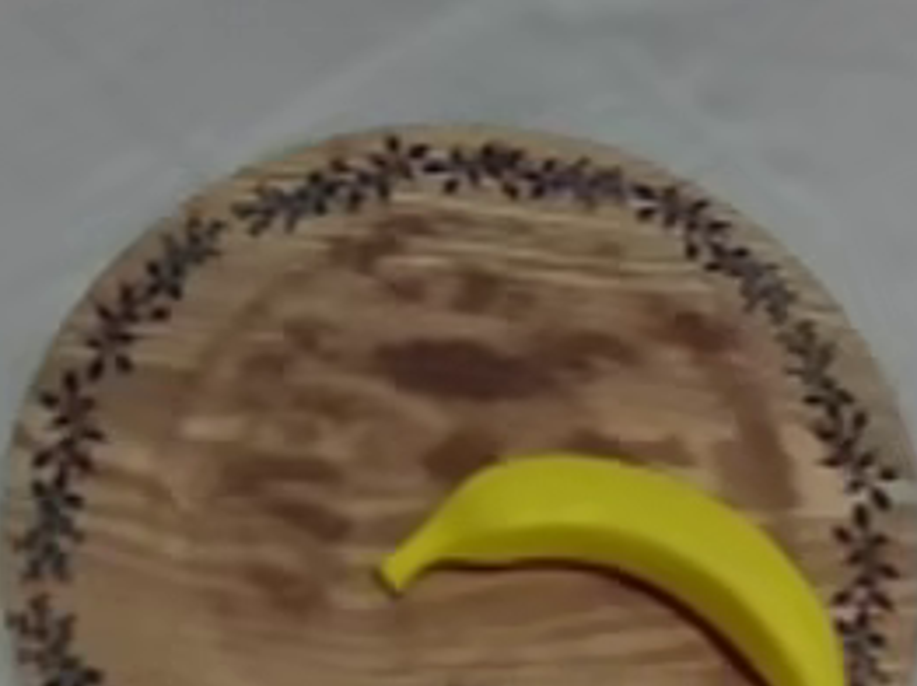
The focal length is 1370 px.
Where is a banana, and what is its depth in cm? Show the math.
Pixel: (554, 505)
Opposite edges: (442, 503), (833, 636)
Size in the image = √((833 − 442)² + (636 − 503)²) = 413 px
Physical size ≈ 12.6 cm
Depth = focal length × physical size / size in the image = 1370 × 12.6 / 413 = 41.8 cm
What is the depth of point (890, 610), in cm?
42.5
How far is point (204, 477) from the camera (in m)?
0.439
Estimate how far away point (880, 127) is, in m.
0.537
